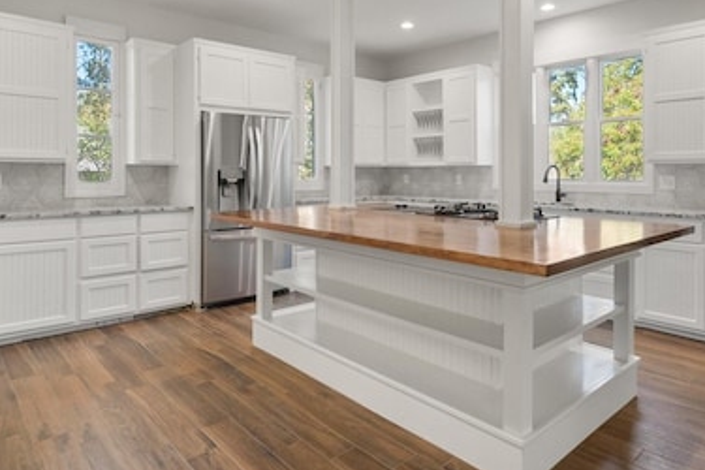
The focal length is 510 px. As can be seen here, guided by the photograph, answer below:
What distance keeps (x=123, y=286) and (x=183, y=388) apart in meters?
1.62

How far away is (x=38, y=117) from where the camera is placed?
3994 mm

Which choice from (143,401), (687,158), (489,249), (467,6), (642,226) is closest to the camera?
(489,249)

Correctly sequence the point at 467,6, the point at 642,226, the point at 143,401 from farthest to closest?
the point at 467,6 > the point at 143,401 > the point at 642,226

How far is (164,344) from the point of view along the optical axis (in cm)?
378

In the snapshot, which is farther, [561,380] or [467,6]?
[467,6]

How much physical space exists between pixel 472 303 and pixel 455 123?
3539 mm

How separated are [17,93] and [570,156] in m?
4.73

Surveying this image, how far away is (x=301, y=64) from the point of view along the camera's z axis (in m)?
5.75

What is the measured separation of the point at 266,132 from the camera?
15.7ft

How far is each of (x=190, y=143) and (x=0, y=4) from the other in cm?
171

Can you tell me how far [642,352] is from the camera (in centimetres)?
340

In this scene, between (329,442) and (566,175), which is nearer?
(329,442)

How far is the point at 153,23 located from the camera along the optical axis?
186 inches

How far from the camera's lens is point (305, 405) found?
109 inches

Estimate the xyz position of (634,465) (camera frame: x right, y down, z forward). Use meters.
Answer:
(1.17, 0.93, 2.13)

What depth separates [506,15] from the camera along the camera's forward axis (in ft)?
7.62

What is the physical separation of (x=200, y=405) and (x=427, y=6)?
3.80m

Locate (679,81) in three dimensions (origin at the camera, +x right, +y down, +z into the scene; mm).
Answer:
(2566, -1199, 3703)

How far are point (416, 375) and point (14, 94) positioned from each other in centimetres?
354

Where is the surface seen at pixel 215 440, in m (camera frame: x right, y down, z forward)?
(-0.60, 0.90, 2.46)

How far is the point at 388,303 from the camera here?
274 cm

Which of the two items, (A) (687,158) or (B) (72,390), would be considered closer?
(B) (72,390)
